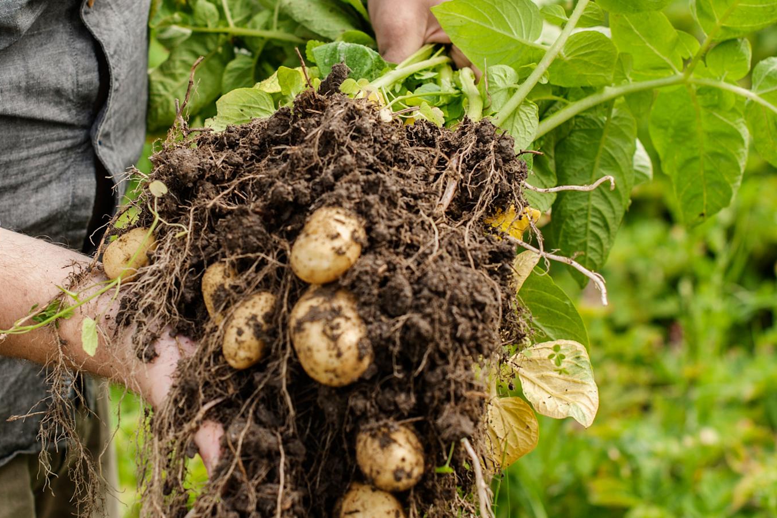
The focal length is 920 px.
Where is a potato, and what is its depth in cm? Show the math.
Position in the image: (330, 336)
Edges: (313, 286), (346, 384)
Apparent size = √((346 − 313)² + (384 − 286)²) = 103 px
Real size ≈ 5.2 cm
Distance = focal length × real size / apparent size = 920 × 5.2 / 103 = 46.4 cm
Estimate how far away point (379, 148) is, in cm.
52.0
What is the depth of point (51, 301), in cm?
54.4
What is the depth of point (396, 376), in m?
0.466
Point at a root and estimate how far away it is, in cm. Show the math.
Position in the image: (571, 263)
Edges: (505, 236), (606, 288)
Apparent size = √((606 − 505)² + (288 − 236)²) = 114 px
Real size ≈ 6.7 cm
Distance = focal length × real size / apparent size = 920 × 6.7 / 114 = 54.1 cm
